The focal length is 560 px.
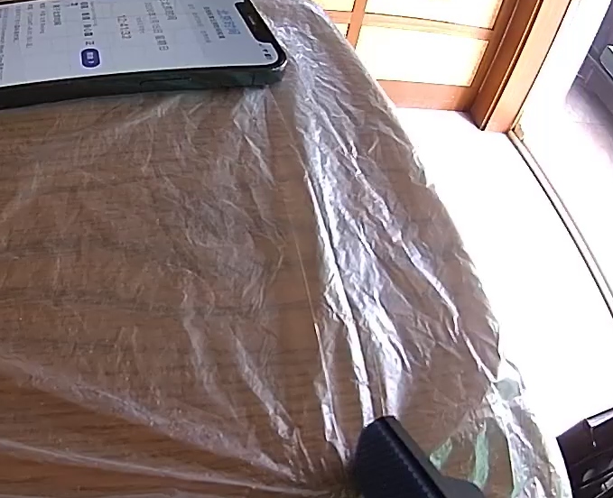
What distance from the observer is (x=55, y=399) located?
106mm

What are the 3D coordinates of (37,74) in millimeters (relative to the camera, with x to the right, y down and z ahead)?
(-89, -62, 169)

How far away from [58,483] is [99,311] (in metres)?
0.042

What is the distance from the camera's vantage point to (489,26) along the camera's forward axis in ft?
4.614

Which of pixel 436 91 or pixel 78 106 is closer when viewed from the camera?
pixel 78 106

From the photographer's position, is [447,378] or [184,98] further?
[184,98]

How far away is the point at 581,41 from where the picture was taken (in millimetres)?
1397

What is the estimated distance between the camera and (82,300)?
0.407 ft

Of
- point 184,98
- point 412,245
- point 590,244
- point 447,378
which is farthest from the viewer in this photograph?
point 590,244

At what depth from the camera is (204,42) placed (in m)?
0.196

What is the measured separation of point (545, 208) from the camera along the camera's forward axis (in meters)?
1.510

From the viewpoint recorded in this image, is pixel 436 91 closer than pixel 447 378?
No

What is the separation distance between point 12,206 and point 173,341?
63mm

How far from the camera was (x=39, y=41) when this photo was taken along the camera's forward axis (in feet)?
0.591

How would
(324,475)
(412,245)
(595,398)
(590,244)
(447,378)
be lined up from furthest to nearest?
(590,244)
(595,398)
(412,245)
(447,378)
(324,475)

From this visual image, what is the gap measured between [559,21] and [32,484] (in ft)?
5.257

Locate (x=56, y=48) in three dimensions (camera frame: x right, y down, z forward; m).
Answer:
(-0.087, -0.076, 0.180)

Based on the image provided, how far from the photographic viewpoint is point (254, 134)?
0.586 ft

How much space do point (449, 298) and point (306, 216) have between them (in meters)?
0.047

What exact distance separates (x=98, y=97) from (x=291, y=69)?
0.247 feet

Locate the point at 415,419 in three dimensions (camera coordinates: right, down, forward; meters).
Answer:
(0.028, 0.039, 0.127)

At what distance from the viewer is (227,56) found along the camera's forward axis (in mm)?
194

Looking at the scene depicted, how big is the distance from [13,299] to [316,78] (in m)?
0.140
